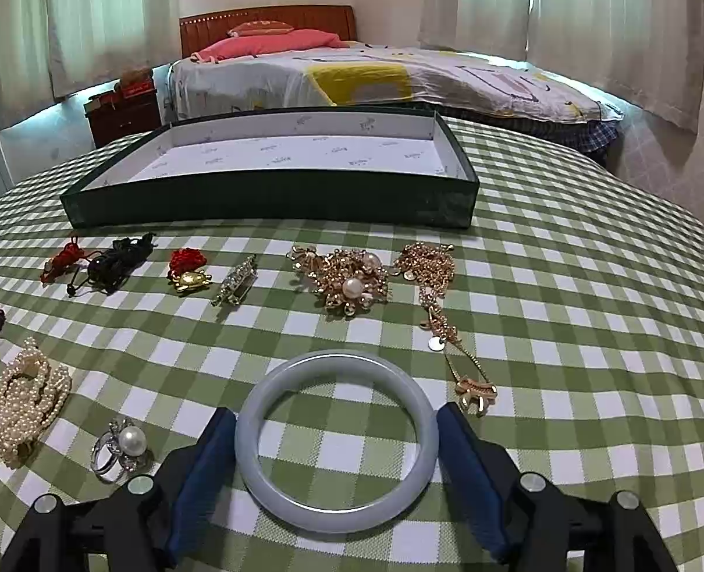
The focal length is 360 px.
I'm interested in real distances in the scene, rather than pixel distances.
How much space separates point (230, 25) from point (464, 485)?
8.988 ft

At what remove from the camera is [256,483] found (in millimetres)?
94

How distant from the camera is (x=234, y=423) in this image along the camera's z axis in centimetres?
11.0

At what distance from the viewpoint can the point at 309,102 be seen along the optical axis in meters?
0.562

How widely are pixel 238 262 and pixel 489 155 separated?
0.981 ft

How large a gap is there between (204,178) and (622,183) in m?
0.489

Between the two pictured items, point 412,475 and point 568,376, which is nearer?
point 412,475

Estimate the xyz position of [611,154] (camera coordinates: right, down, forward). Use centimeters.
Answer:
(118.4, -63.5, 122.7)

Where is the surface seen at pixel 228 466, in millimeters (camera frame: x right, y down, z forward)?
(-38, 56, 97)

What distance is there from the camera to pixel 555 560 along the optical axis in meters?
0.043

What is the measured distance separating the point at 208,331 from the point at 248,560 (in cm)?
10.2

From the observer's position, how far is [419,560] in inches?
3.15

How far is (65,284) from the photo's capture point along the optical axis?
18.4cm

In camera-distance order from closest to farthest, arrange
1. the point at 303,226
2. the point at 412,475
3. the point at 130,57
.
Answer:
the point at 412,475 → the point at 303,226 → the point at 130,57

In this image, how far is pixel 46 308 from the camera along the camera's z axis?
0.165m

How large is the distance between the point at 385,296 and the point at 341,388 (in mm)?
56

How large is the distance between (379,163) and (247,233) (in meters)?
0.150

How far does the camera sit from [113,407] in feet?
0.385

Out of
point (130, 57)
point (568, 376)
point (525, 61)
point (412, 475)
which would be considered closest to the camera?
point (412, 475)

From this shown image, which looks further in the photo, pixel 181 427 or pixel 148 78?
pixel 148 78

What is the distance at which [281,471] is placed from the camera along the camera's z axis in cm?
10.4

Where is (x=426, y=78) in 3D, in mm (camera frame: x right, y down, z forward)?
(157, -437, 643)

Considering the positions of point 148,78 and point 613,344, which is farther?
point 148,78
